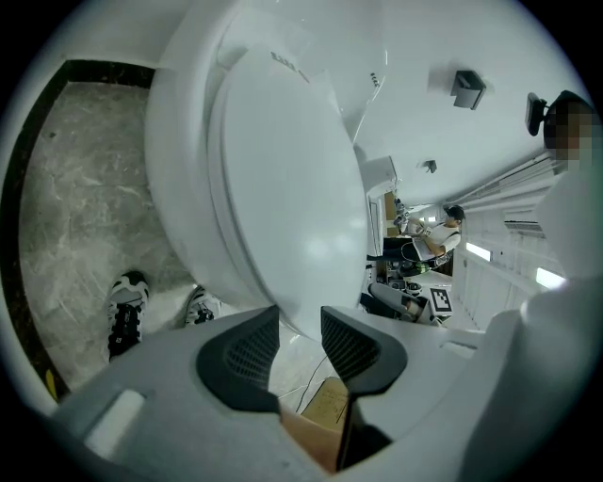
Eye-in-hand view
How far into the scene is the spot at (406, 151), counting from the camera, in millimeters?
942
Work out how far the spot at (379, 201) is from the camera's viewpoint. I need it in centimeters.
93.5
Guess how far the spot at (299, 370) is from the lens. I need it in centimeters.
79.8
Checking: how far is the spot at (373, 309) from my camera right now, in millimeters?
256
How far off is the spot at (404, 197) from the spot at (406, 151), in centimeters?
206.8
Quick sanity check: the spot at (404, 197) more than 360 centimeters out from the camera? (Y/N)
N.
